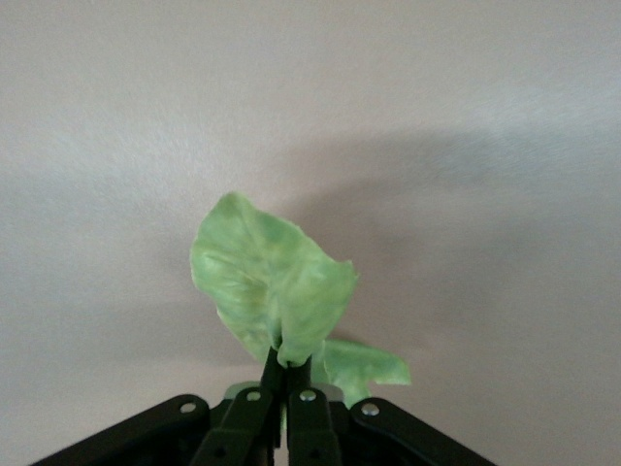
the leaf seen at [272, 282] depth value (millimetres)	147
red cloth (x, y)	not in frame
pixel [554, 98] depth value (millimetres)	208
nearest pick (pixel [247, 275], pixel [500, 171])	pixel [247, 275]
